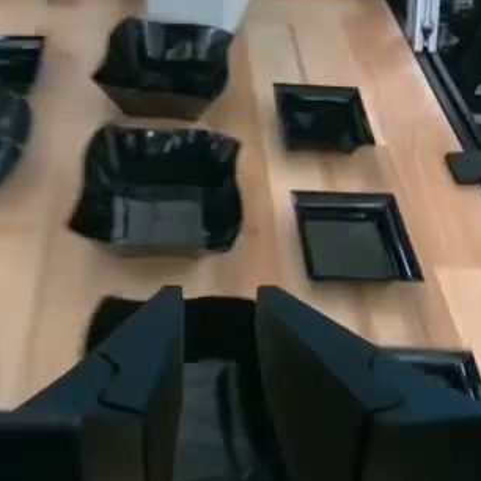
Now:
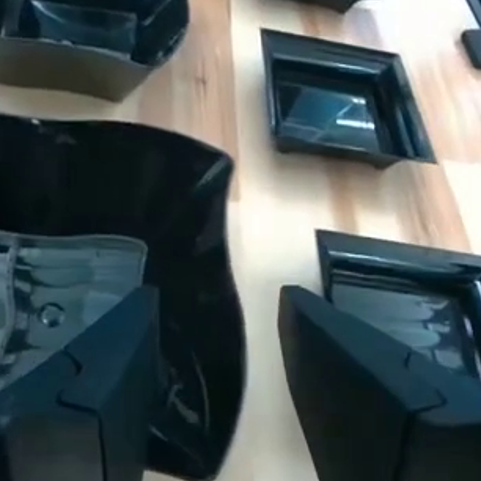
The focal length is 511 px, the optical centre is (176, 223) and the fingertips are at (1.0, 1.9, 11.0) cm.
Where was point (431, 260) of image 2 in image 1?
[429, 353]
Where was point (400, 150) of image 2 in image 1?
[401, 270]
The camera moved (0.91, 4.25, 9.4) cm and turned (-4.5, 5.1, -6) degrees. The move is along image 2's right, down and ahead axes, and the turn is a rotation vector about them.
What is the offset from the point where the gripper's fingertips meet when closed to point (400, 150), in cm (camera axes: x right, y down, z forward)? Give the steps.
Same point in image 1: (401, 270)
Lens distortion: small
Corrected for the turn = (401, 270) rotated by (4.5, -5.1, 6) degrees = (344, 249)
Parallax in y = 249 - 150 = 99 px
Pixels from centre = 249 - 223 = 26 px
Depth = (focal length * move down - pixels from centre * move ahead) / parallax = (511 * 4.25 - 26 * 9.4) / 99 = (2171.75 - 244.4) / 99 = 1927.35 / 99 = 19.5 cm
Right of the camera = (x - centre x) * depth / focal length = (400 - 176) * 19.5 / 511 = 8.5 cm
Down from the camera = (y - centre y) * depth / focal length = (150 - 223) * 19.5 / 511 = -2.8 cm
Offset = (right, down, depth) - fingertips = (8.5, -2.8, 19.5) - (1.0, 1.9, 11.0) = (7.5, -4.7, 8.5) cm
Would closing now pinch that exact spot? no
